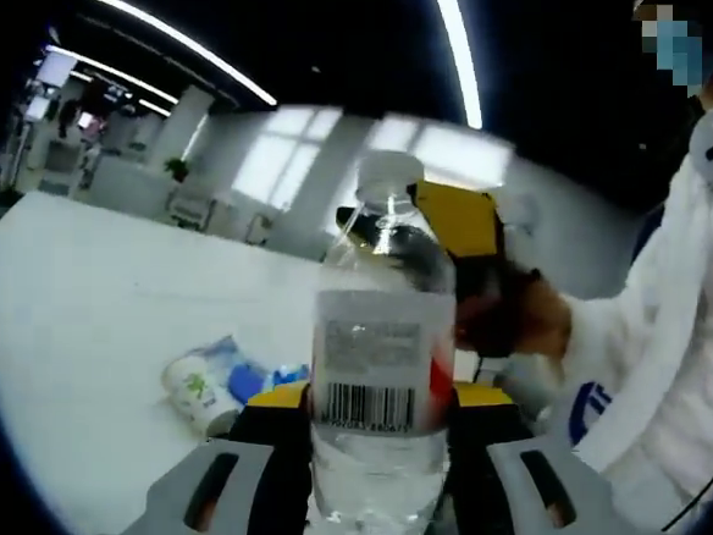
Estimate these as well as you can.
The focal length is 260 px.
Measured in 3D, the distance from pixel x=287, y=211 to pixel x=427, y=262 is three thousand four hundred sixty-nine millimetres.
As for pixel x=202, y=112 and pixel x=427, y=262, the farther away is pixel x=202, y=112.
Given pixel x=448, y=69 and pixel x=287, y=211, the farther one from the lens is pixel x=287, y=211.
Measured from the camera, pixel x=342, y=371 is eighty-six millimetres away.
The picture puts pixel x=178, y=346 at a depth of three hundred twenty-three millimetres.
